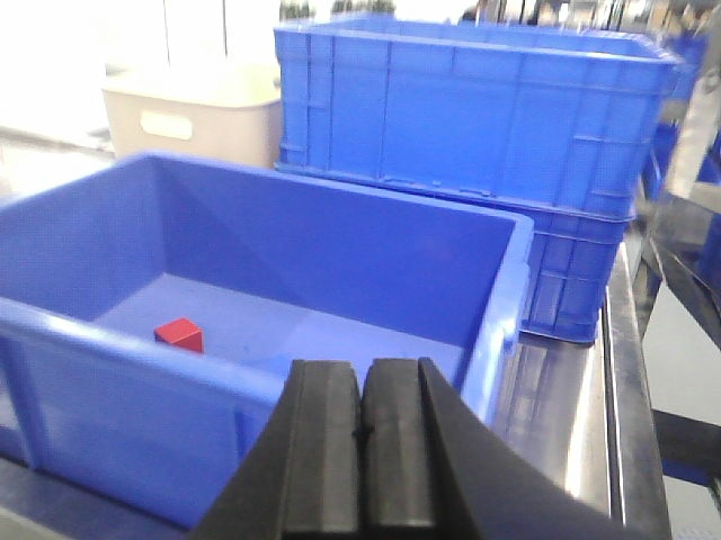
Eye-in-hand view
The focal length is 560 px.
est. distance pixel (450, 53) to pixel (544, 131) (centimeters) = 12.7
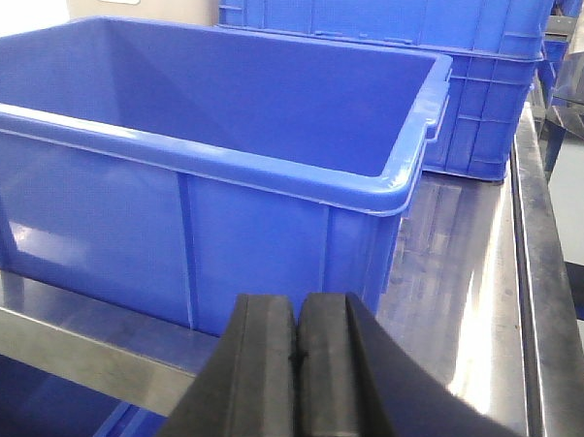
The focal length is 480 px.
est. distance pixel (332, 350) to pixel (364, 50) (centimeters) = 50.6
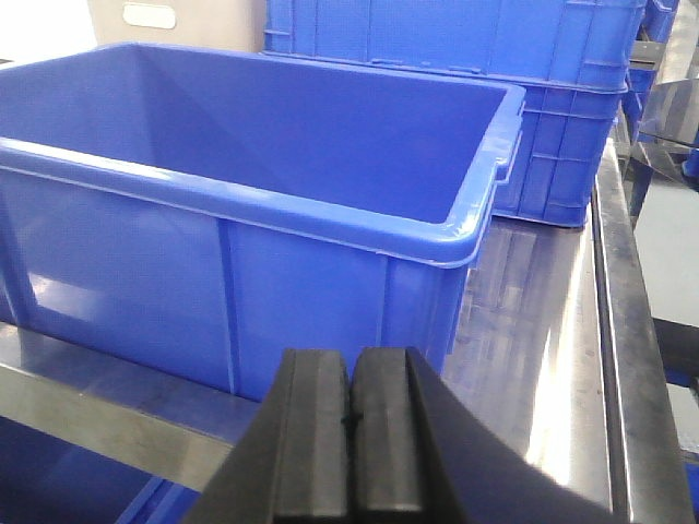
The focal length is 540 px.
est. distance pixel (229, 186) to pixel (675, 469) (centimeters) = 30.7
